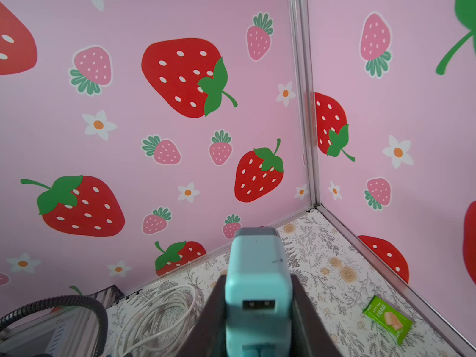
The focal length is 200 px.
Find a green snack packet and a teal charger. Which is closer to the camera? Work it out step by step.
Green snack packet: at (398, 325), depth ~ 38.8 cm
Teal charger: at (259, 283), depth ~ 7.4 cm
Comparison: 7.4 < 38.8
Answer: teal charger
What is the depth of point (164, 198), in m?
0.579
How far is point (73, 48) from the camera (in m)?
0.394
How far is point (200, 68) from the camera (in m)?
0.481
